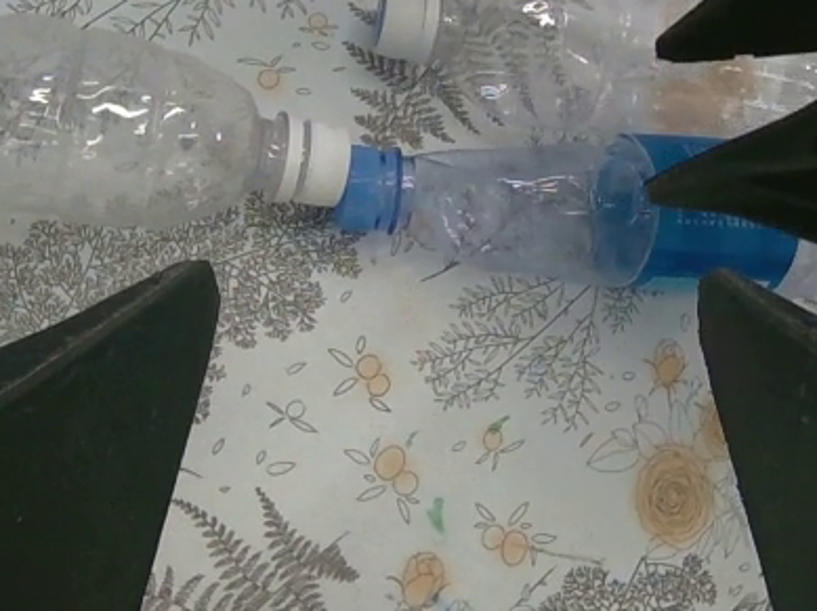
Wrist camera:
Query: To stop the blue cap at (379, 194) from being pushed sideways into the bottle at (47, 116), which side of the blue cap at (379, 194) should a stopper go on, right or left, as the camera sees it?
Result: Left.
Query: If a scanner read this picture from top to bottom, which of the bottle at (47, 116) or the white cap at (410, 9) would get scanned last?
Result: The bottle.
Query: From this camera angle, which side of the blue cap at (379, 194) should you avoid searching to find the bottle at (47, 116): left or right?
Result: Right.
